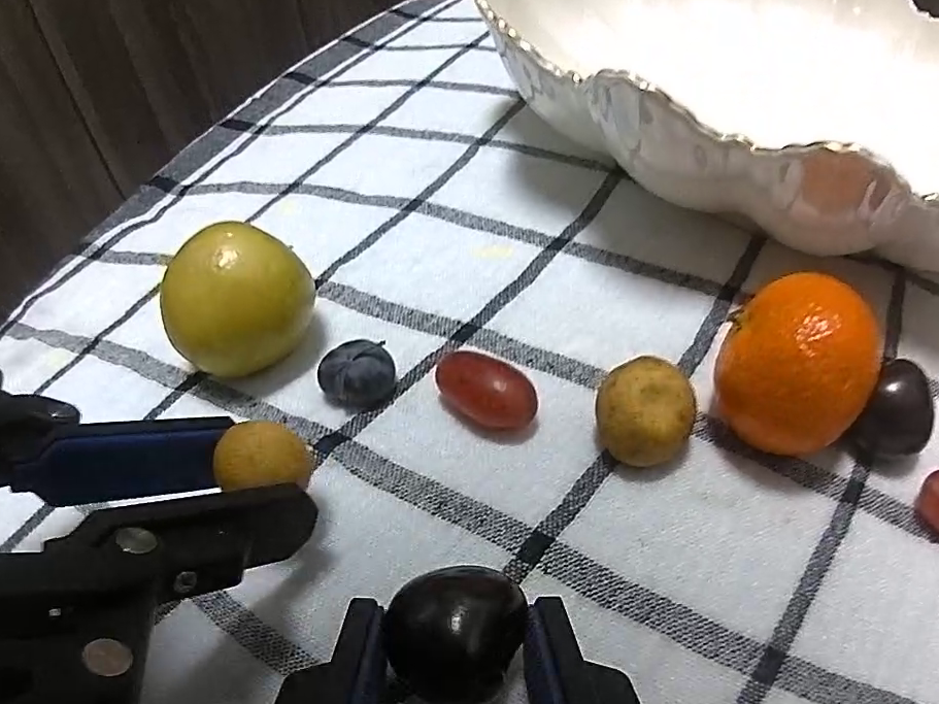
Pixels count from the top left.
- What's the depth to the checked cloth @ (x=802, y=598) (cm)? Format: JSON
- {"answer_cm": 12.7}
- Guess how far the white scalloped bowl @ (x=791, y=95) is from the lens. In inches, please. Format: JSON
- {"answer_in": 10.0}
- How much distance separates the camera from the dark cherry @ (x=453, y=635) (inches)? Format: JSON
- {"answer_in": 4.1}
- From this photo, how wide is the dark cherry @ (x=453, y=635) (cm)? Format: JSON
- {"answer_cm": 2.4}
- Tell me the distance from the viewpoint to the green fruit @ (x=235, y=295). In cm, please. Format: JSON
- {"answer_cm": 16.2}
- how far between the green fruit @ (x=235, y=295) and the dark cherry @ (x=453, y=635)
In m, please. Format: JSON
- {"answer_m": 0.110}
